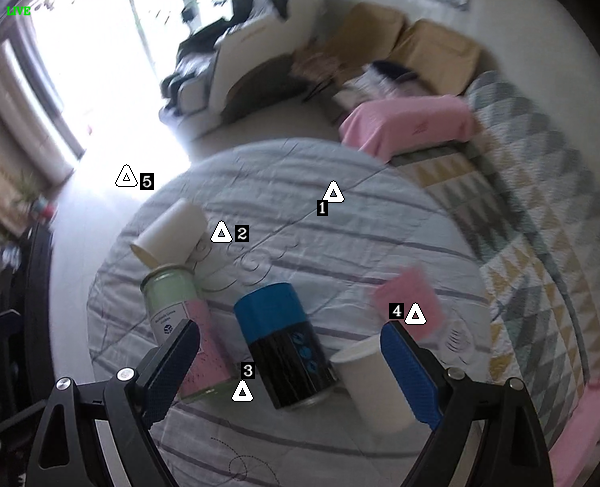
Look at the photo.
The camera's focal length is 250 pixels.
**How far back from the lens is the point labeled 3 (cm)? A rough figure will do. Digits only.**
22

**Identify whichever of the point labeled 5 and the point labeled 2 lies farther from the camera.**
point labeled 5

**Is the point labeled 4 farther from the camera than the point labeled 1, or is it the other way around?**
point labeled 1

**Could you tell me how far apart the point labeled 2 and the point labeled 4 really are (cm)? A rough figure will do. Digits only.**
25

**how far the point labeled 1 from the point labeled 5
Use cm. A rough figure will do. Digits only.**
178

